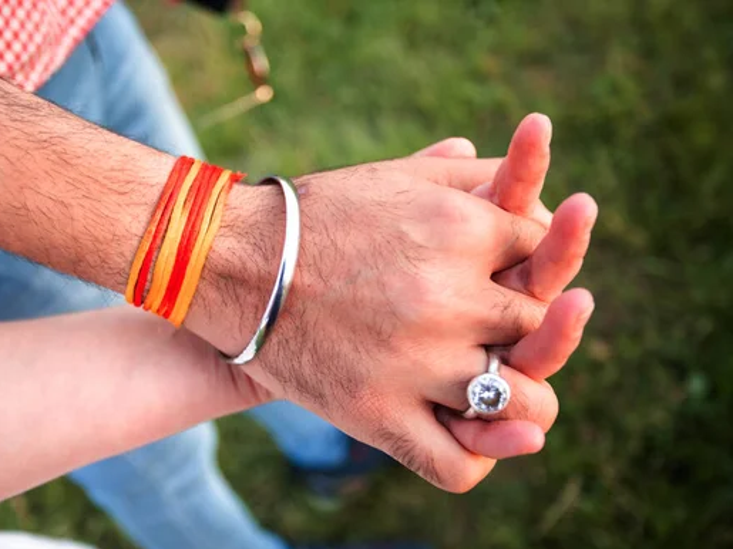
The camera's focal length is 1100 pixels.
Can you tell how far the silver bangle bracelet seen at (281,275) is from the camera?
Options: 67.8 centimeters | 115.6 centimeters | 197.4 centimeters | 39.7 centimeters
39.7 centimeters

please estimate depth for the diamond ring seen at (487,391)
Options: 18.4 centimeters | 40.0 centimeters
40.0 centimeters

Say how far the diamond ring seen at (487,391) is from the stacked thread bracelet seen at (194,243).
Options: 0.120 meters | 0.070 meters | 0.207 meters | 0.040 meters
0.120 meters

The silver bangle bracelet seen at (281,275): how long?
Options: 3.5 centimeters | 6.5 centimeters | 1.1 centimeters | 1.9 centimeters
6.5 centimeters

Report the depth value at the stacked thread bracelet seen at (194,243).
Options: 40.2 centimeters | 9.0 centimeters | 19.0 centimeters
40.2 centimeters

